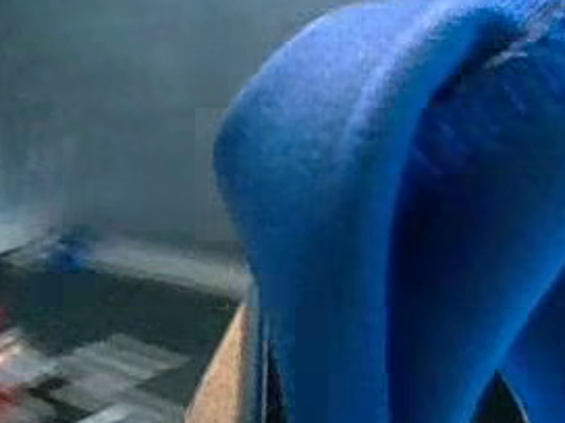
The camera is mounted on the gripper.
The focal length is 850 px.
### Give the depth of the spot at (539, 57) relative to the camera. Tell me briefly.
Its depth is about 6.5 centimeters.

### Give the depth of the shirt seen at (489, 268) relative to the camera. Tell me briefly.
Its depth is about 6.5 centimeters.

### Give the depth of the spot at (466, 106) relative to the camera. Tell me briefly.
Its depth is about 6.5 centimeters.

